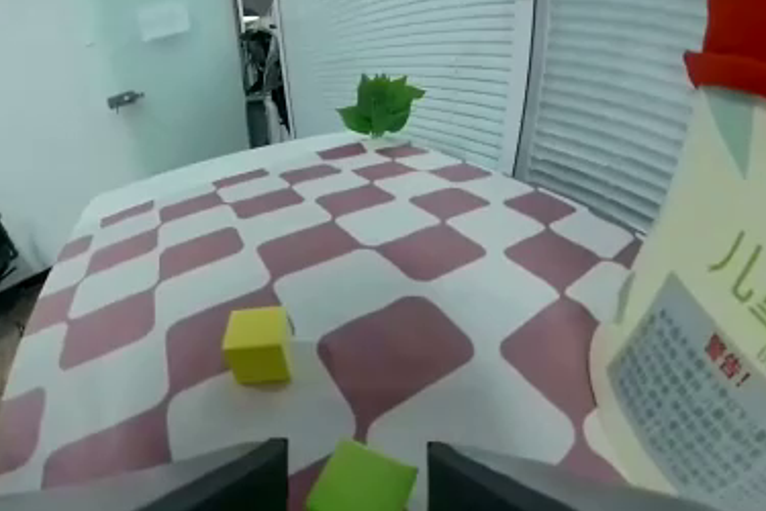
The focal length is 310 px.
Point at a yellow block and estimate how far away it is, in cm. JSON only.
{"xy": [260, 342], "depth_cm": 15.2}
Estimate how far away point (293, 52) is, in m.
1.06
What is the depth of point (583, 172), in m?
0.40
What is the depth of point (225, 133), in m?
1.98
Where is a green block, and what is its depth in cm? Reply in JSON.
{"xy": [362, 493], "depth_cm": 9.7}
